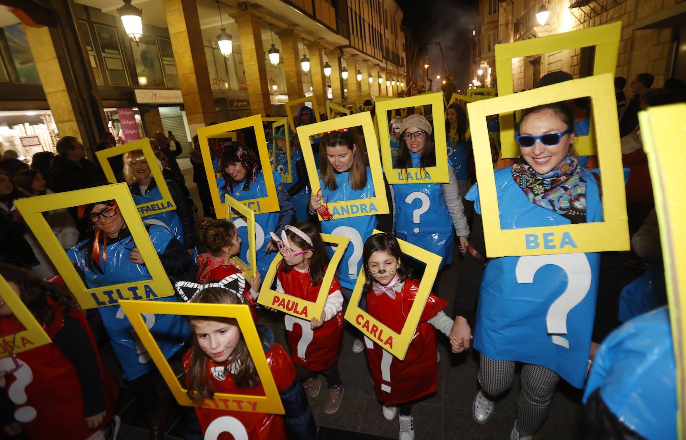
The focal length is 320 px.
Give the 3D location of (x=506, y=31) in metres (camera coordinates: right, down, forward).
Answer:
(12.01, -13.87, 23.81)

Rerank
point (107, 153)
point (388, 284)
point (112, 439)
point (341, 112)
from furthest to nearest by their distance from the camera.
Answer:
point (341, 112) > point (107, 153) > point (112, 439) > point (388, 284)

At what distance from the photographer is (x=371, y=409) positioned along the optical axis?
8.52ft

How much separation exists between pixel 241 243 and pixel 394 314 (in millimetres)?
1749

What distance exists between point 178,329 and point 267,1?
1163 cm

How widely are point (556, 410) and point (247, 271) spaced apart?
8.30 ft

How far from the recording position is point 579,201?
4.68 ft

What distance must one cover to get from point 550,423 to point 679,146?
255cm

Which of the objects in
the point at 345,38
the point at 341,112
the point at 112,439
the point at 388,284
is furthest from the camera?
the point at 345,38

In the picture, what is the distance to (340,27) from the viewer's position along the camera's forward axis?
61.0 feet

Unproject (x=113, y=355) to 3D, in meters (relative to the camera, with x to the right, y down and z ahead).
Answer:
(-2.55, 1.50, 3.60)

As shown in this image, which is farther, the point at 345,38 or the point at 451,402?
the point at 345,38

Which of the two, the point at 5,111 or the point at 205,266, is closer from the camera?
the point at 205,266

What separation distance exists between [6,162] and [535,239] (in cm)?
609

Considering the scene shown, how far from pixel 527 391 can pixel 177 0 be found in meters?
10.4

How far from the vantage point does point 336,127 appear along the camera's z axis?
7.65ft

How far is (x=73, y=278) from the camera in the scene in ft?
6.49

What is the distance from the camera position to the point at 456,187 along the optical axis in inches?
116

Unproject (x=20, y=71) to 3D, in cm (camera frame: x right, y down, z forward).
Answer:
(-938, -432, 944)

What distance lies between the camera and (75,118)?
261 inches

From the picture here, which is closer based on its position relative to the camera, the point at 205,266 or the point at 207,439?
the point at 207,439

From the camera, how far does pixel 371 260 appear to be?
2025mm

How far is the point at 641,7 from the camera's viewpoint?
7.66 m
